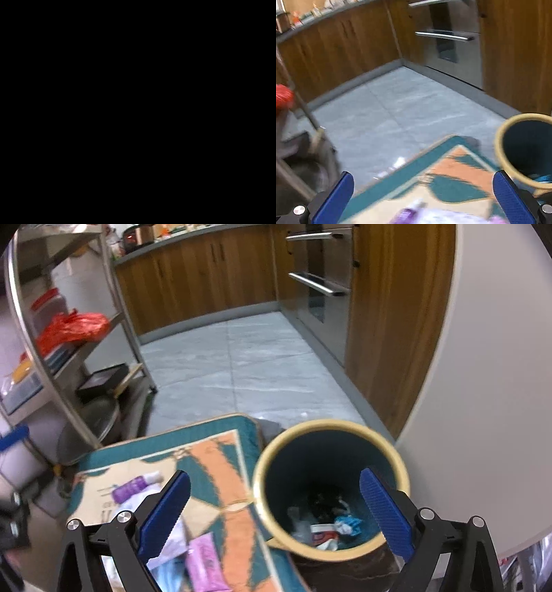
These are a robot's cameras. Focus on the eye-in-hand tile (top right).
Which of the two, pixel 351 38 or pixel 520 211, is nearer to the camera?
pixel 520 211

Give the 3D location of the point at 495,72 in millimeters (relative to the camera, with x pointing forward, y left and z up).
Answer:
(721, -372, 187)

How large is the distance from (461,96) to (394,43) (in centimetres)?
91.7

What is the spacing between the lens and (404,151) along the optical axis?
807 millimetres

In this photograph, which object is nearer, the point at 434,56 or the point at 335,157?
the point at 335,157

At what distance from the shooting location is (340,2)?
1.533 m

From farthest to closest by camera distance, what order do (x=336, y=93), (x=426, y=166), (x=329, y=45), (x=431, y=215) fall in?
(x=336, y=93) → (x=329, y=45) → (x=426, y=166) → (x=431, y=215)

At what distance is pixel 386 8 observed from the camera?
54.87 inches

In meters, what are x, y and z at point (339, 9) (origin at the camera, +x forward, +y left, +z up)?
(1.195, 0.641, 0.885)

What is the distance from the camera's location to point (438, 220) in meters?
0.277

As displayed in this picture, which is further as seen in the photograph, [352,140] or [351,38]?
[351,38]

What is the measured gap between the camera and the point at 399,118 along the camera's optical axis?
102.5cm

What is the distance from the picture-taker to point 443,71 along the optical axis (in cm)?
114.3

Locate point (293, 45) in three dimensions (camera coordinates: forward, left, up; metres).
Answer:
(1.133, 1.022, 0.590)

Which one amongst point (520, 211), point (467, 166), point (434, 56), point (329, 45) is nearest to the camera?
point (520, 211)

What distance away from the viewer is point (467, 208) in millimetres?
308

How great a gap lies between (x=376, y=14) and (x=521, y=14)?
50.82 inches

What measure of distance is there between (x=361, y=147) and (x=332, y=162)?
209 millimetres

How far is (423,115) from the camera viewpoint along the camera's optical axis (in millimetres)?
999

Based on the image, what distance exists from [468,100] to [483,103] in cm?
11.1

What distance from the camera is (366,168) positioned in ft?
2.528

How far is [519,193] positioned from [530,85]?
66.2 centimetres

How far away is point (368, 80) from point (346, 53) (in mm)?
349
